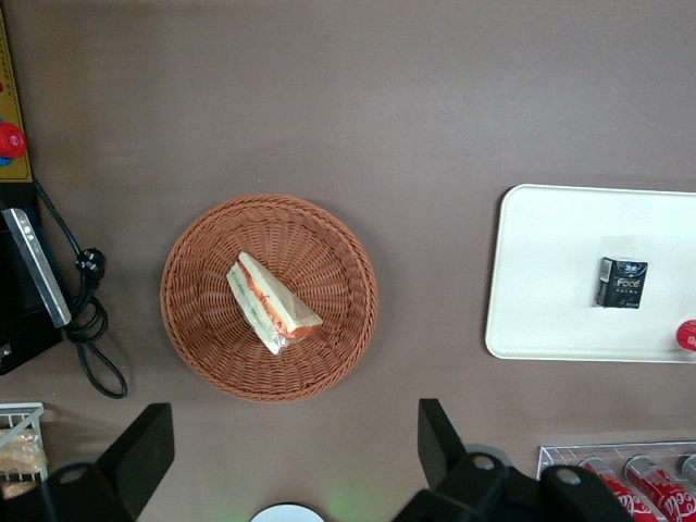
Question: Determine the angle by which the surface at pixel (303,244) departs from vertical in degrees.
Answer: 86

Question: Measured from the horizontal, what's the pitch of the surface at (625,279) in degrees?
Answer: 2

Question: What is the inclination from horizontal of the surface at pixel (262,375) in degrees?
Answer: 48

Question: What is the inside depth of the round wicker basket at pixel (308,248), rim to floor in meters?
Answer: 0.047

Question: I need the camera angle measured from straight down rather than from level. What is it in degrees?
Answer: 10

